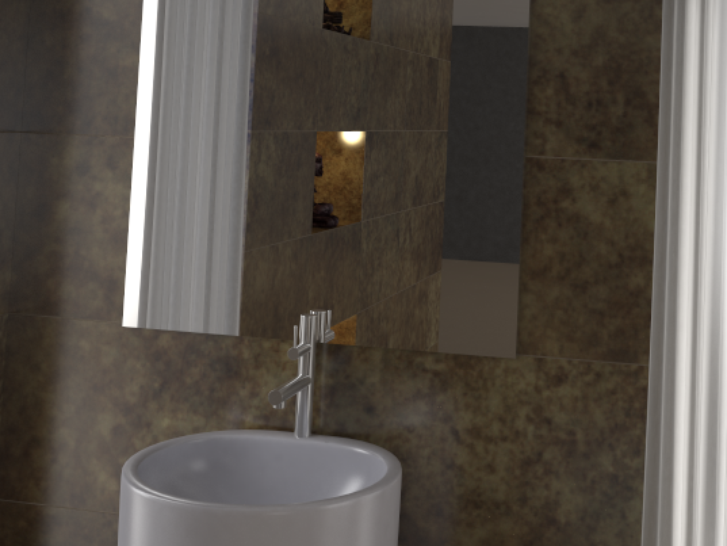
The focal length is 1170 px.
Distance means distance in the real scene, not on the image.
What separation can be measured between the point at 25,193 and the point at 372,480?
35.4 inches

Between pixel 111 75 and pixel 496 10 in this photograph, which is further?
pixel 111 75

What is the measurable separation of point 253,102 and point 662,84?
2.55 ft

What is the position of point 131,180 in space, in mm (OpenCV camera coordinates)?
(-448, -183, 2342)

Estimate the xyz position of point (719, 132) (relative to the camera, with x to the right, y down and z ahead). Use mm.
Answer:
(613, -235, 1971)

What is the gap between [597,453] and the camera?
2.14m

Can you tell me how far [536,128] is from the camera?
211 centimetres

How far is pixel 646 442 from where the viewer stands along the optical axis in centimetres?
208

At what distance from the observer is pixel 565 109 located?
209cm

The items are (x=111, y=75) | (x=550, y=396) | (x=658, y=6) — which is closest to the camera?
(x=658, y=6)

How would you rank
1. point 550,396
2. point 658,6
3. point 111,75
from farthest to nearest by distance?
point 111,75 > point 550,396 > point 658,6

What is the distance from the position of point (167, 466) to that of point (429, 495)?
0.47 metres

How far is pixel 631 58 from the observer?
2042 millimetres

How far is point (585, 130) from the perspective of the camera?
2.08 m

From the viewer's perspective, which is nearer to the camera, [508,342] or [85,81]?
[508,342]

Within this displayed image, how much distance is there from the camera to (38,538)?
2485mm

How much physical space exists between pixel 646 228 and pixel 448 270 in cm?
37

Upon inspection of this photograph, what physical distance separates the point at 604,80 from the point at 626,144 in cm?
12

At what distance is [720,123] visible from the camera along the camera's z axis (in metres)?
1.97

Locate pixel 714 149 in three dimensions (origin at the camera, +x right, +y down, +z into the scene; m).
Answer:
(0.60, -0.21, 1.98)

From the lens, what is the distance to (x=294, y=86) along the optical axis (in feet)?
7.30

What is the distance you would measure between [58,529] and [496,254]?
101 centimetres

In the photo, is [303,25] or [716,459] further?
[303,25]
